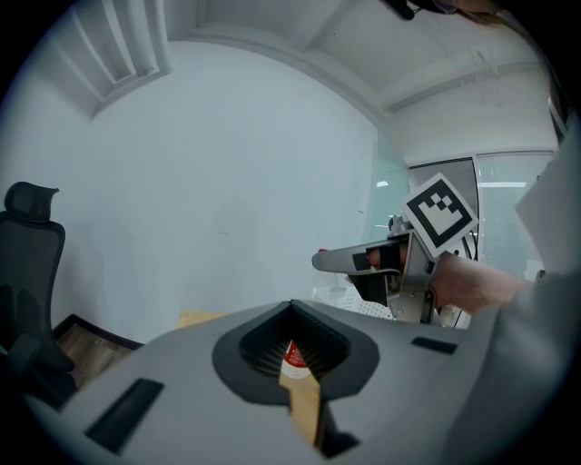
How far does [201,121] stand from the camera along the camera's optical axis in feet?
1.903

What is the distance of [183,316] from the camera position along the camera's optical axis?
355 mm

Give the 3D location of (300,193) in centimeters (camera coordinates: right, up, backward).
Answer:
(7.2, 26.7, -89.2)

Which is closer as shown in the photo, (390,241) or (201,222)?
(390,241)

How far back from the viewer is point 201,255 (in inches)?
26.80

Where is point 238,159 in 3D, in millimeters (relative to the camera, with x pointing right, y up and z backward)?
(-298, 429, -706)

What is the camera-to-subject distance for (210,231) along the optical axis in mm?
690

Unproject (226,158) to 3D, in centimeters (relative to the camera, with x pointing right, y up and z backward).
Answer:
(-35.9, 42.6, -67.8)

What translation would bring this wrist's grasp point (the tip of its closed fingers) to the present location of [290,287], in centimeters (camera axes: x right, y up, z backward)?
(-0.8, -32.4, -81.7)

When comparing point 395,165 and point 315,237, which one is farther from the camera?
point 395,165

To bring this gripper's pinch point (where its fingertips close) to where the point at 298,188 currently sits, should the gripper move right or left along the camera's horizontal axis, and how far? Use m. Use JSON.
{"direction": "right", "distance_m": 0.046}

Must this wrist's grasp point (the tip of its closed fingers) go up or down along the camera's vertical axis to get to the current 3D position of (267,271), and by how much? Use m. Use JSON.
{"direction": "down", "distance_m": 0.184}

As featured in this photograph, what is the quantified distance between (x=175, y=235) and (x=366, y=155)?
1.643 m

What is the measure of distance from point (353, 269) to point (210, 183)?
0.791 metres

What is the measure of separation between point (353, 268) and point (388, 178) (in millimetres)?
1551

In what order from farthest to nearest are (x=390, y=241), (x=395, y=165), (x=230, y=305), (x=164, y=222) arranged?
(x=395, y=165), (x=230, y=305), (x=164, y=222), (x=390, y=241)

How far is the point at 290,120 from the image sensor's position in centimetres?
79.7

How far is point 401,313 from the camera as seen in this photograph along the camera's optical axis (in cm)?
11.0

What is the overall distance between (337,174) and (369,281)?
1022 millimetres

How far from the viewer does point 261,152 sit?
75.4cm

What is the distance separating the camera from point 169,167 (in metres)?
0.554

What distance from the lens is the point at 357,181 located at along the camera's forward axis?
110.0cm

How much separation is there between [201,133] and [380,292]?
1005 mm

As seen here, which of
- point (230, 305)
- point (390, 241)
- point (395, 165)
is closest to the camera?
point (390, 241)

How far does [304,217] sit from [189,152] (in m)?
0.806

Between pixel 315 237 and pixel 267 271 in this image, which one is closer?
pixel 267 271

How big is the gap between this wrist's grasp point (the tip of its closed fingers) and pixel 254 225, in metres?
0.721
